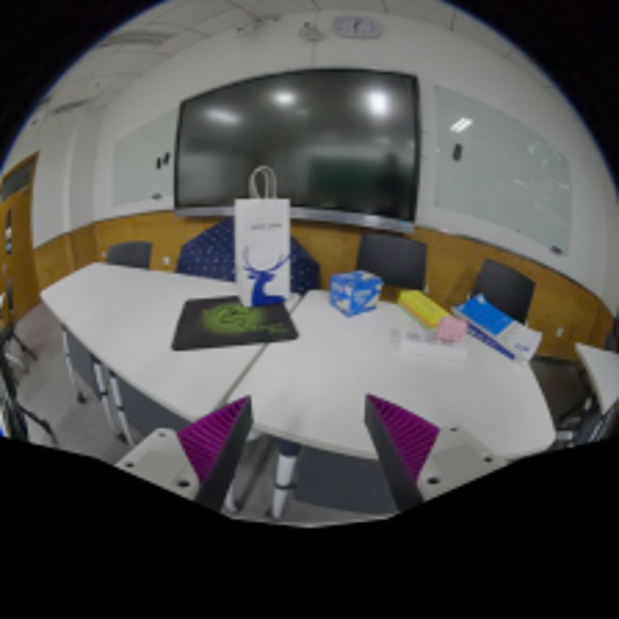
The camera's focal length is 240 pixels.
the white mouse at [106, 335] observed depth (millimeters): not visible
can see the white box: yes
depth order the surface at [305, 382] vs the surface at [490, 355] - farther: surface at [490, 355]
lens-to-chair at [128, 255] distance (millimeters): 1033
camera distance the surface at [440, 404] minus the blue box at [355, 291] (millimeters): -235
